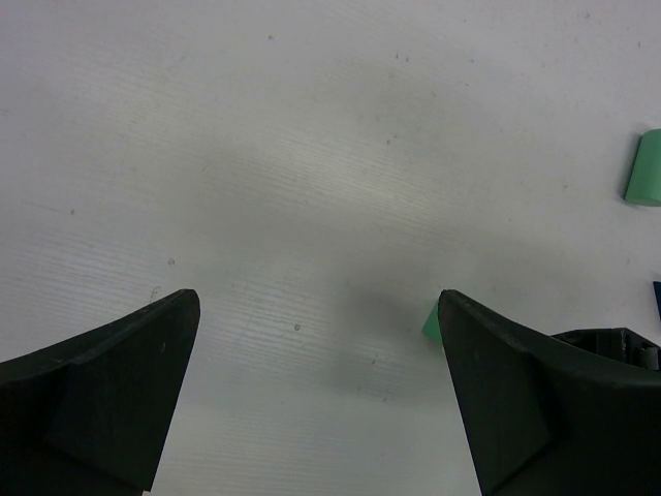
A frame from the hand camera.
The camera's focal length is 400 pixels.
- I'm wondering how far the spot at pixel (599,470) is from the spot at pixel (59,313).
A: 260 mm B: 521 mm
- A
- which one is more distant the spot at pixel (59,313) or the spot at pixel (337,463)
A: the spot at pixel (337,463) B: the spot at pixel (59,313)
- A
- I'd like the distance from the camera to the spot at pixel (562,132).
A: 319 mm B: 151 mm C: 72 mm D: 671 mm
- A
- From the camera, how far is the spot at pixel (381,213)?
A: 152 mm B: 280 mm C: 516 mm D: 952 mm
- B
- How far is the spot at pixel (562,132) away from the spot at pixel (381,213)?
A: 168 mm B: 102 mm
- A
